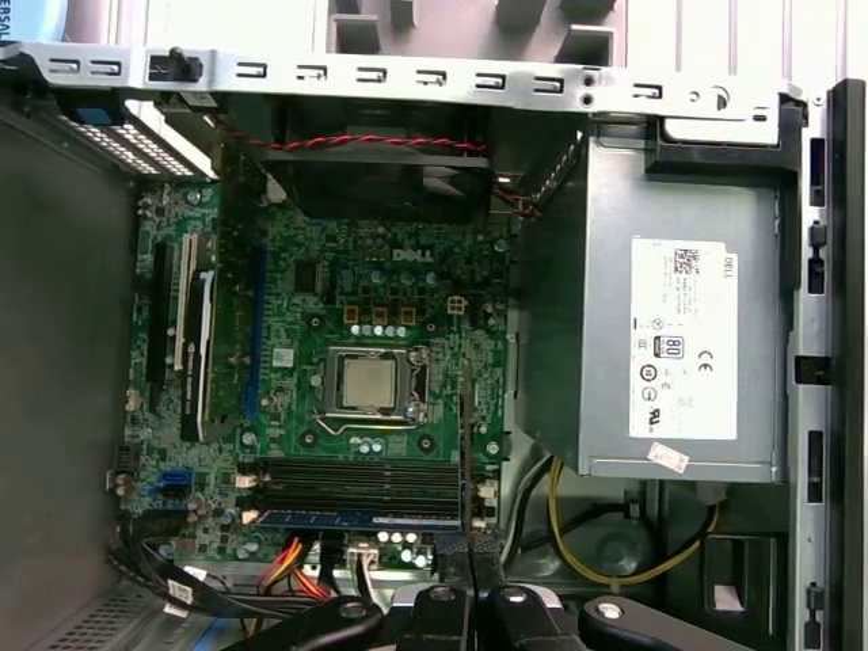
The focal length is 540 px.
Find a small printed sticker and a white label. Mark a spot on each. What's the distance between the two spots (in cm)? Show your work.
Small printed sticker: at (667, 457), depth: about 20.8 cm
White label: at (685, 281), depth: about 21.2 cm
Difference across the image: about 7.0 cm
Depth difference = 21.2 - 20.8 = 0.4 cm
Total distance = sqrt(difference across the image^2 + depth difference^2) = sqrt(7.0^2 + 0.4^2) = 7.0 cm
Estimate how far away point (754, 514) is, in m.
0.235
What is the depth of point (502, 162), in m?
0.274
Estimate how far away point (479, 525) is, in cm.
33.0
